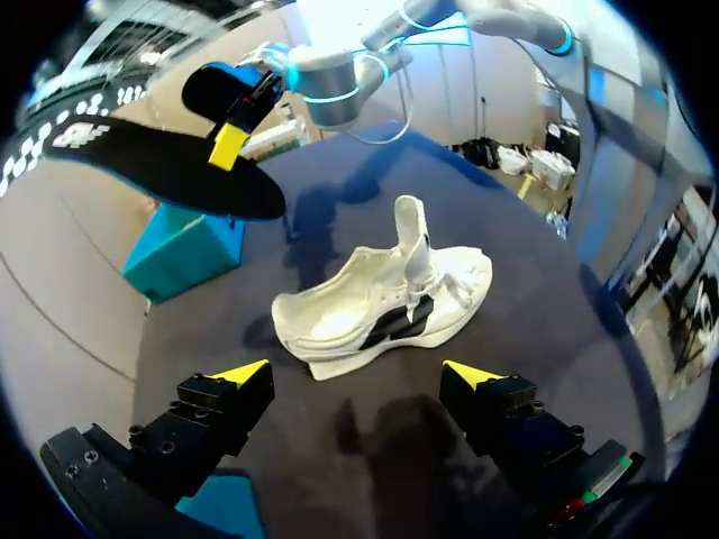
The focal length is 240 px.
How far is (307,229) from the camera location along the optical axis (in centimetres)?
49.7

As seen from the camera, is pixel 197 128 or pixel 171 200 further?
pixel 197 128

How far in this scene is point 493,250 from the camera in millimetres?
361

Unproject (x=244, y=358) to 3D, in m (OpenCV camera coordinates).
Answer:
(-0.176, 0.131, 0.326)

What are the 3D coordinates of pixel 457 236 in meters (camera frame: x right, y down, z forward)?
(0.181, -0.070, 0.398)

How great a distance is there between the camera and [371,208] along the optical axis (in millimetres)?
497

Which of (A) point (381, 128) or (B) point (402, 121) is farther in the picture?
(B) point (402, 121)

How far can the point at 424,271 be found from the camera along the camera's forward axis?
219 millimetres

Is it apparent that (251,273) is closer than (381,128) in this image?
Yes

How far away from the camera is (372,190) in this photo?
1.787ft

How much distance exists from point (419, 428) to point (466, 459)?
7.3 cm

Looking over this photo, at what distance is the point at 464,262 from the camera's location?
0.917ft

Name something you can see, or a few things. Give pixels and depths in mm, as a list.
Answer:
- shoe (388,304): 229 mm

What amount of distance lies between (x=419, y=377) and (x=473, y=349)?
80 millimetres

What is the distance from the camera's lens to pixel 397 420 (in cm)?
23.7

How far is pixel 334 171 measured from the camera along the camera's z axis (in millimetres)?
660

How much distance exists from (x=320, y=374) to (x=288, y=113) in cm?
201.4

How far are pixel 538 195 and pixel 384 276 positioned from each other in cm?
217.8
